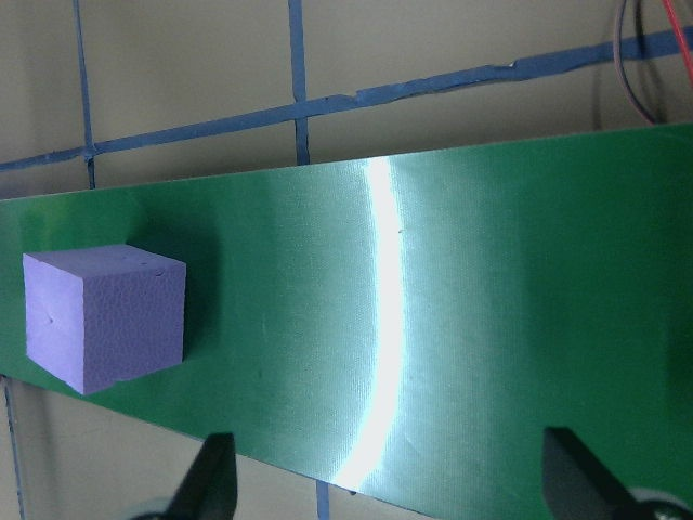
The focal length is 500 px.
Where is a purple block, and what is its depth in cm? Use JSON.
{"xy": [104, 306], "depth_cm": 24.8}
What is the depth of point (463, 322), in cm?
19.4
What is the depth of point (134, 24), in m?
0.39
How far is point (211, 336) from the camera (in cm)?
27.7
